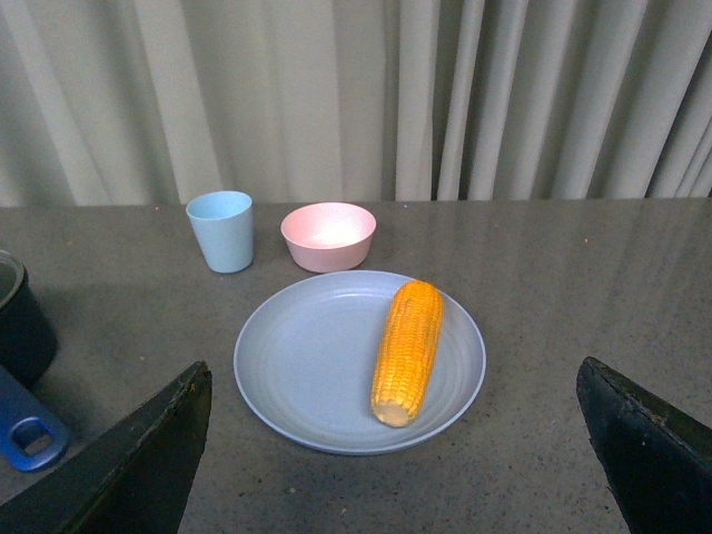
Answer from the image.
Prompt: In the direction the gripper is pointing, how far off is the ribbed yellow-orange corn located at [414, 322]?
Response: 24.4 cm

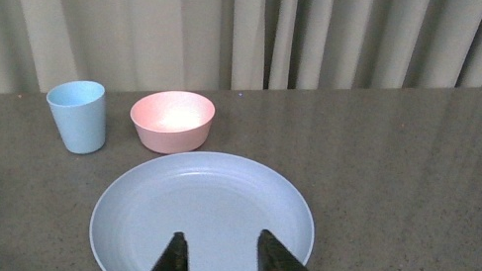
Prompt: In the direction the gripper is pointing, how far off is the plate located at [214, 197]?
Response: 29.8 cm

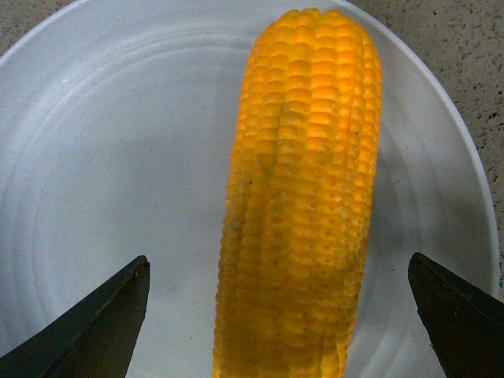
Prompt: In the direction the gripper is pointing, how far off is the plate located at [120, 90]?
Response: 8.0 cm

